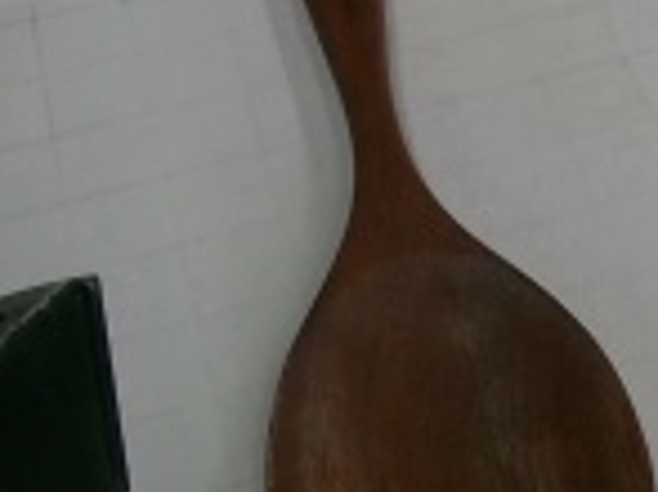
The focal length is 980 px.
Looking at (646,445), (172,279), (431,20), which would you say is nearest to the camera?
(646,445)

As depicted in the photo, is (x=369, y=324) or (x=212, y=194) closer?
(x=369, y=324)

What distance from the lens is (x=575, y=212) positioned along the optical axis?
0.224 metres

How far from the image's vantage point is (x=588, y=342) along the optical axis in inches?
7.54

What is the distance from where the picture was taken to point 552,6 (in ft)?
0.835

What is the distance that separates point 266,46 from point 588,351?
0.119 m

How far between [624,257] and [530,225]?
0.90 inches

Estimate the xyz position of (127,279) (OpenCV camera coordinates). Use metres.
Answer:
(-0.044, 0.008, 0.228)

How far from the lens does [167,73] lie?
25.6 cm

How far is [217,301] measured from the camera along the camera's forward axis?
22.2cm

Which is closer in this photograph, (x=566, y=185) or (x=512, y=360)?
(x=512, y=360)

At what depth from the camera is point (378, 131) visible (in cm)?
22.5

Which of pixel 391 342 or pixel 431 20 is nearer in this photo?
pixel 391 342

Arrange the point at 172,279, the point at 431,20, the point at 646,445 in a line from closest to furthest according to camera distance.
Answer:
the point at 646,445, the point at 172,279, the point at 431,20

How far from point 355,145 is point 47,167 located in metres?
0.076

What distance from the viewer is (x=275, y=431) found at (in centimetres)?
19.0

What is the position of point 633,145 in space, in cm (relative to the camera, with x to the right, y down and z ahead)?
(7.5, -2.5, 23.1)

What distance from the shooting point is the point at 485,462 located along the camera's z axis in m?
0.183

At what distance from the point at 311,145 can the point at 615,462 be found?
10.7 centimetres

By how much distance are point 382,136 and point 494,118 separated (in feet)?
0.108

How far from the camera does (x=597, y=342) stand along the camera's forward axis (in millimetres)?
208

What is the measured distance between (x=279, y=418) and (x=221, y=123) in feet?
0.280

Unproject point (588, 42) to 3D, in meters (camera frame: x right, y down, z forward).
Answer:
(0.068, -0.053, 0.248)
